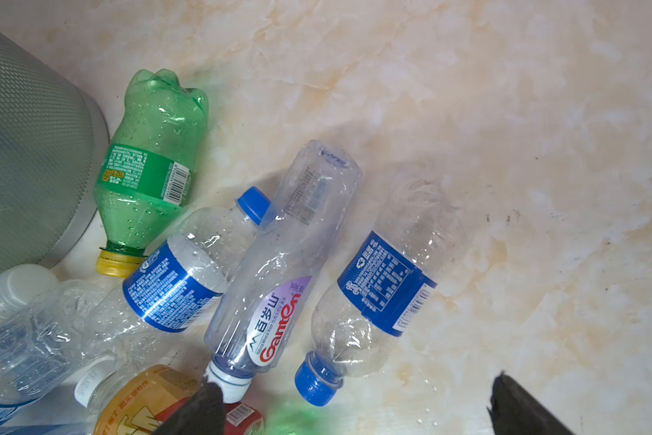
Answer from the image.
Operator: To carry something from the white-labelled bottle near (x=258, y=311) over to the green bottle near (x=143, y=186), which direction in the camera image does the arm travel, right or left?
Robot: left
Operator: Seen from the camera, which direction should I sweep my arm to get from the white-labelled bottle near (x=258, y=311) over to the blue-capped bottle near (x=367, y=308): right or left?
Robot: right
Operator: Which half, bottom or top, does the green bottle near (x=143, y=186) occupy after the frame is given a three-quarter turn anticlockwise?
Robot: top
